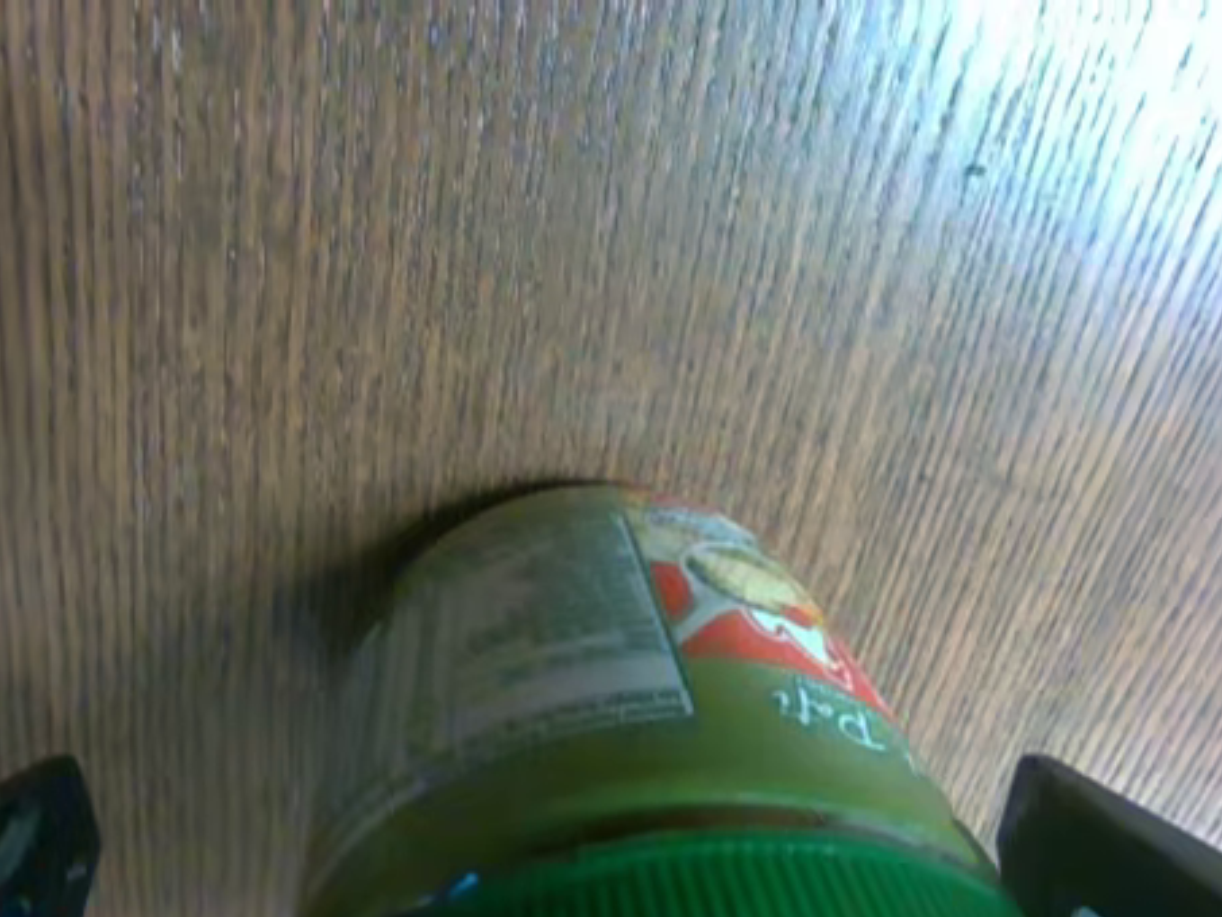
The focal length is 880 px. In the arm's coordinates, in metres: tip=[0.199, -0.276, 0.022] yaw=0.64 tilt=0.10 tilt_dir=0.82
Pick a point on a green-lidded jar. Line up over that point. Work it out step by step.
Green-lidded jar: at (619, 756)
Going straight down, the gripper lands at: (534, 636)
Gap right in the picture: about 0.003 m
Gap up in the picture: about 0.025 m (measured in the arm's xy plane; from this camera angle, the point appears below the landing spot)
Picture right, in the arm's axes = (cos(yaw), sin(yaw)) = (cos(0.64), sin(0.64)) = (0.802, 0.597)
Picture up, in the arm's axes = (-sin(yaw), cos(yaw)) = (-0.597, 0.802)
Move = gap right * picture right + gap up * picture up = 0.003 * (0.802, 0.597) + 0.025 * (-0.597, 0.802) = (-0.013, 0.022) m
New position = tip + move = (0.199, -0.276) + (-0.013, 0.022) = (0.186, -0.254) m
Length of the move = sqrt((-0.013)^2 + 0.022^2) = 0.026 m
Lined up before moving (within 0.02 m)? 0.026 >= 0.02, so no
